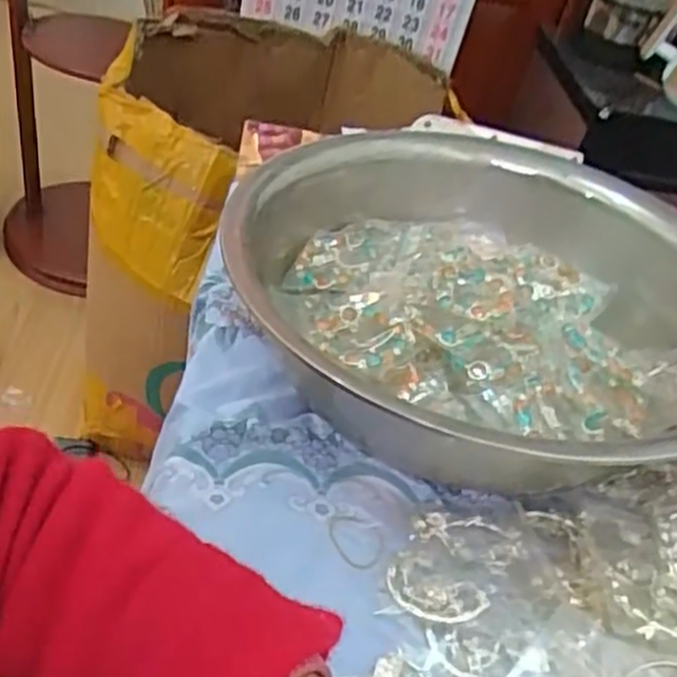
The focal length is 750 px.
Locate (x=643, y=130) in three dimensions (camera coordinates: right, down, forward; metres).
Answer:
(0.418, -0.282, 1.141)

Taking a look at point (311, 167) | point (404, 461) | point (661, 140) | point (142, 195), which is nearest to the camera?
point (404, 461)

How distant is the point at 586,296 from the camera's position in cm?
57.6

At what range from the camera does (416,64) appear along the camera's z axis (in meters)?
1.30

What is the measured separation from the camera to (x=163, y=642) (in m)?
0.24

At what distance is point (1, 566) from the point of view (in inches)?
10.23

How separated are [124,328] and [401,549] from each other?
147.2cm

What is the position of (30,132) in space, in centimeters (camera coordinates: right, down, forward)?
(-72.7, -48.3, 179.4)

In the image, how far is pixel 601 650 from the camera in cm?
38.3

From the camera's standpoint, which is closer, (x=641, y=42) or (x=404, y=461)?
(x=404, y=461)

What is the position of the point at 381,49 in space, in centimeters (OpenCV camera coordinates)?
(6.7, -47.9, 135.7)

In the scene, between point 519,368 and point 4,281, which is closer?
point 519,368

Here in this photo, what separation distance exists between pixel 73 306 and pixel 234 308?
53.78 inches

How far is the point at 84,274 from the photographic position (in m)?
1.77

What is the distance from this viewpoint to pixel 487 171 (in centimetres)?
62.9

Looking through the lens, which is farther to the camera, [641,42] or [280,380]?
[641,42]

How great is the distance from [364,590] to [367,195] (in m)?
0.36

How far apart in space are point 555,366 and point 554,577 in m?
0.14

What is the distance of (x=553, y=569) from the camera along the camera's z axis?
1.370 feet

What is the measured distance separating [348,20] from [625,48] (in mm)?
444

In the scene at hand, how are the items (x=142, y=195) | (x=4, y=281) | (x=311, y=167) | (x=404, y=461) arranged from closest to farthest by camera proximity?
(x=404, y=461), (x=311, y=167), (x=142, y=195), (x=4, y=281)

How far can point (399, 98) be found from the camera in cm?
132.7

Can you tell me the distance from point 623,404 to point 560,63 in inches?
42.46
